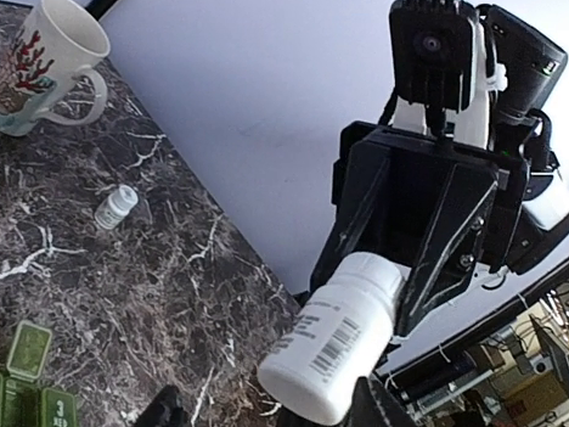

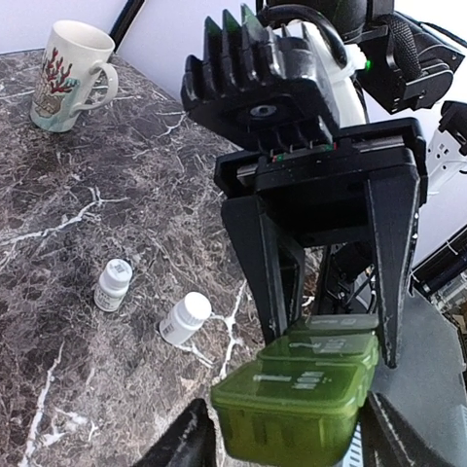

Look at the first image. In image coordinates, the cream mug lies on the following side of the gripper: left.
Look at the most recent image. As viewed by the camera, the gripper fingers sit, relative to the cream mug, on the right.
